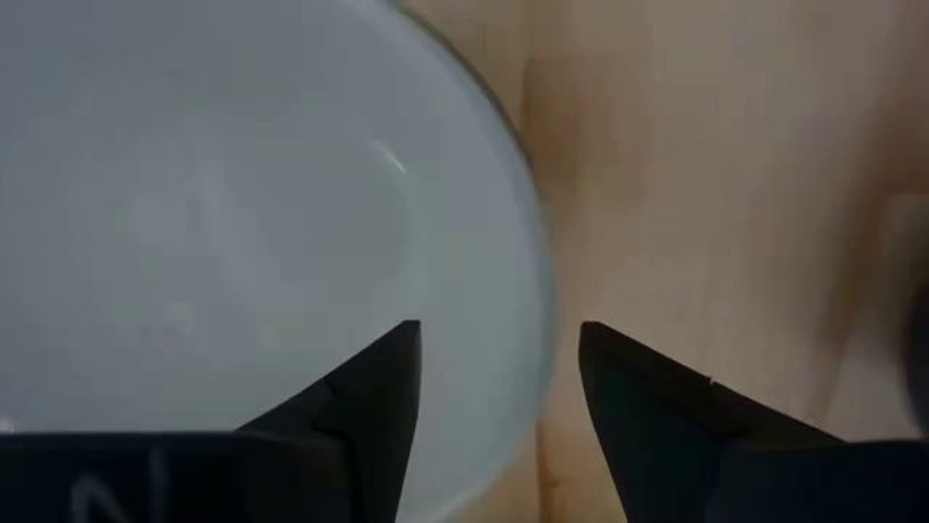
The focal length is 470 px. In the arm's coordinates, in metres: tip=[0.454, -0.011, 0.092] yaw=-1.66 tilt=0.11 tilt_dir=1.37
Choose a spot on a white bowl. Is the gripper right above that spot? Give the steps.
White bowl: pixel (219, 218)
Where the gripper would land: (517, 239)
Error right in the image: about -0.127 m
Error up in the image: about 0.009 m
Image right, in the arm's axes = (cos(yaw), sin(yaw)) = (cos(-1.66), sin(-1.66)) = (-0.089, -0.996)
Image up, in the arm's axes = (-sin(yaw), cos(yaw)) = (0.996, -0.089)
Move = error right * image right + error up * image up = -0.127 * (-0.089, -0.996) + 0.009 * (0.996, -0.089) = (0.020, 0.126) m
Goal = tip + move = (0.454, -0.011) + (0.020, 0.126) = (0.474, 0.115) m
Length of the move = sqrt(0.020^2 + 0.126^2) = 0.128 m
Lined up (within 0.02 m)? 0.128 >= 0.02, so no
